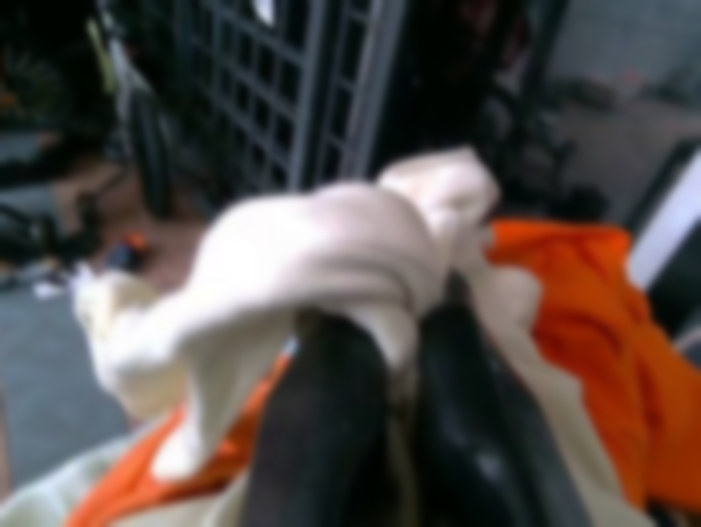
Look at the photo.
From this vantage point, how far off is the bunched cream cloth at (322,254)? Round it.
7 centimetres
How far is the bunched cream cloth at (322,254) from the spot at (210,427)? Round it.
5 centimetres
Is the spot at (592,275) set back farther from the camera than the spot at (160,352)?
Yes
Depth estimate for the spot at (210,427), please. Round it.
10 centimetres
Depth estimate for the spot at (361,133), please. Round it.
100 centimetres
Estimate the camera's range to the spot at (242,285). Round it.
7 centimetres
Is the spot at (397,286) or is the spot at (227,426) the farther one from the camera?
The spot at (227,426)
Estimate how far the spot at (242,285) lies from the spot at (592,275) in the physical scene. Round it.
18 centimetres
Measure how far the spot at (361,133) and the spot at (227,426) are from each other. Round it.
96 centimetres
